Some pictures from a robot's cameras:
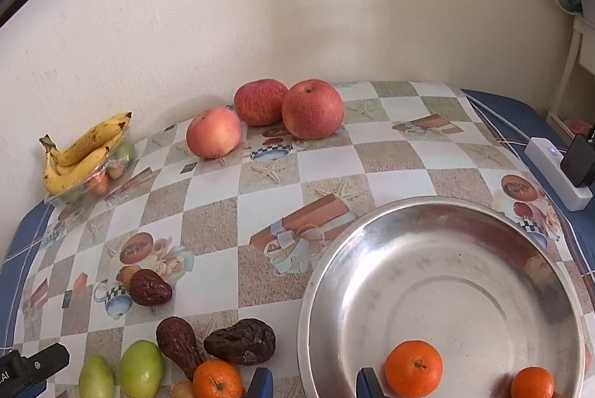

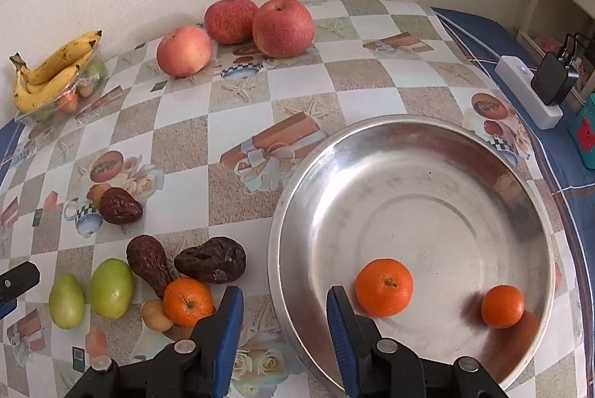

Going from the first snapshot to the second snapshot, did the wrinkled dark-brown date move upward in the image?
yes

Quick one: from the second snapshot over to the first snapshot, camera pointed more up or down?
up

